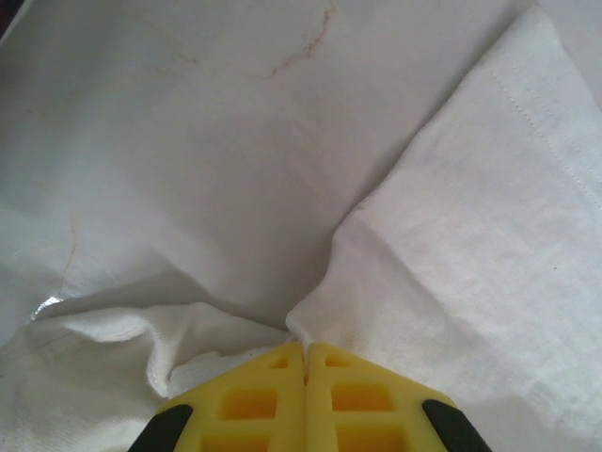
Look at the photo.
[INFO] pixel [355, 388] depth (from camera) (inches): 3
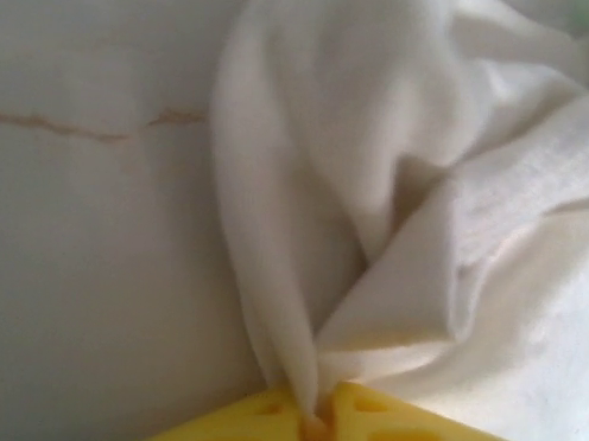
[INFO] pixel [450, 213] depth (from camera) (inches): 4
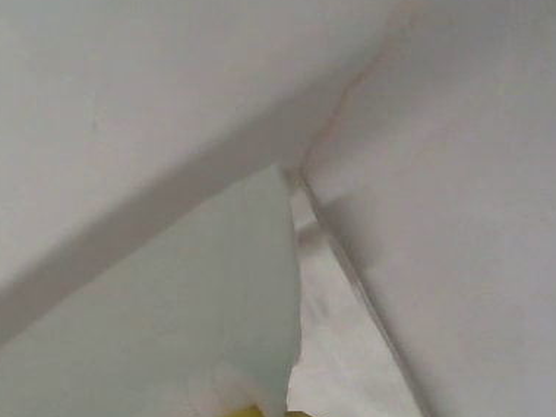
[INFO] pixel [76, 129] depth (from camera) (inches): 10
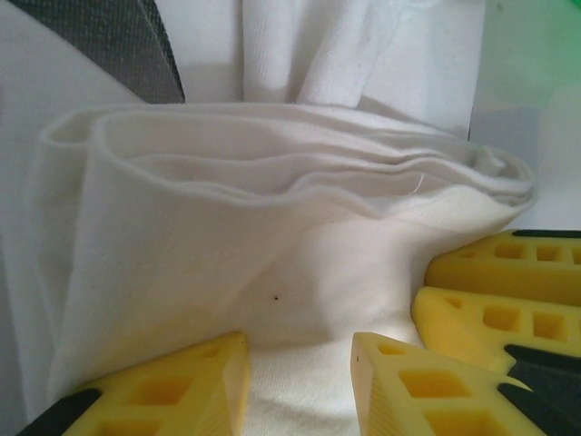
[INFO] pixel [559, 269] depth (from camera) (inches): 5
